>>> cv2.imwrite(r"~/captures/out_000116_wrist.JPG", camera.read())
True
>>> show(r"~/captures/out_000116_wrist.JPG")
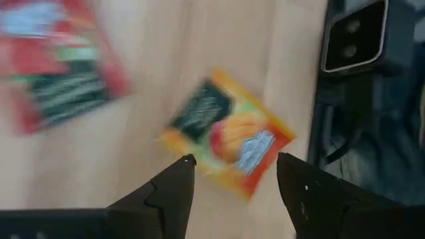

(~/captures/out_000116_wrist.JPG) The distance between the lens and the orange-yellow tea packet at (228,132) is 14.6 cm.
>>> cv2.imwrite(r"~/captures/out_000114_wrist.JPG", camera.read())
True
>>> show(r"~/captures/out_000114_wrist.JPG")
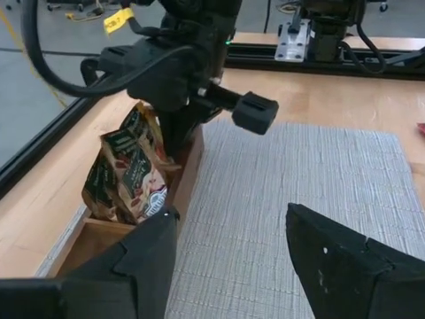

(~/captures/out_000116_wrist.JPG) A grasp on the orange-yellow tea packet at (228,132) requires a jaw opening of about 7.3 cm.
